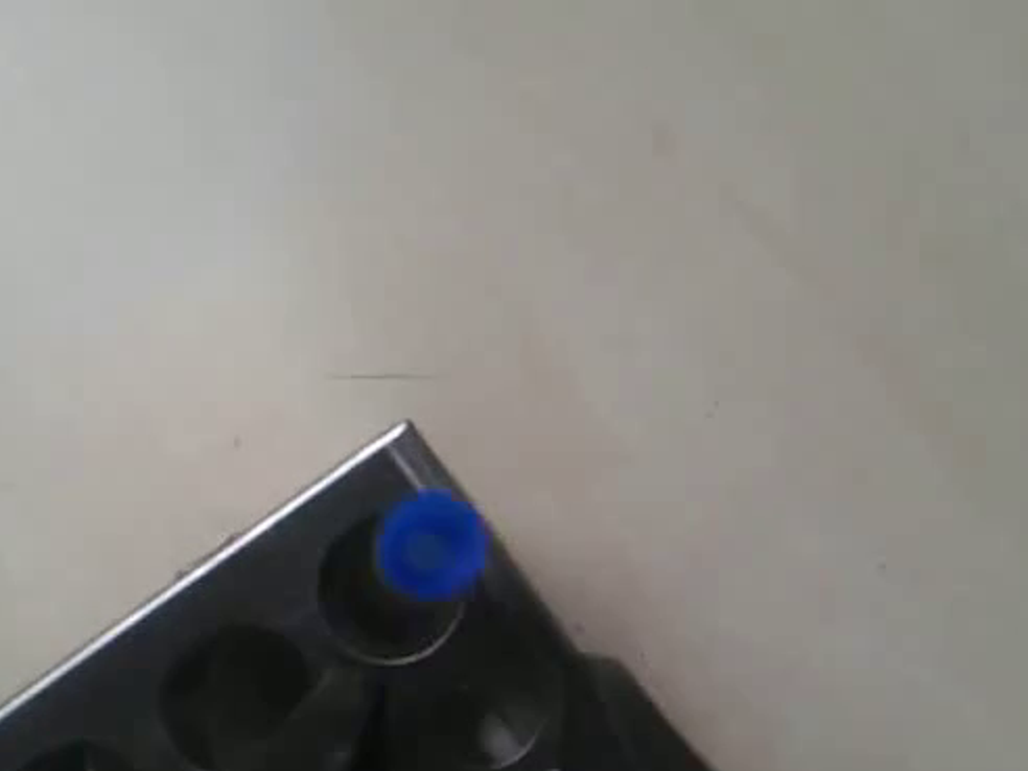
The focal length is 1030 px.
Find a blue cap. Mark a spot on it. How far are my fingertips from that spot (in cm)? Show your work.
Where the fingertips would meet: pixel (477, 730), depth ≈ 12.0 cm
Blue cap: pixel (431, 552), depth ≈ 13.4 cm
Forward = object depth − fingertip depth = 13.4 − 12.0 = 1.4 cm
Right of the fingertips ≈ -0.6 cm
Down from the fingertips ≈ -1.9 cm
Distance = √(forward² + right² + down²) = √(1.4² + (-0.6)² + (-1.9)²) = 2.4 cm
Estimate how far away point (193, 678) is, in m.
0.15
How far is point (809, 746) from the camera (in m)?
0.23
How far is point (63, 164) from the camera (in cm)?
24.6
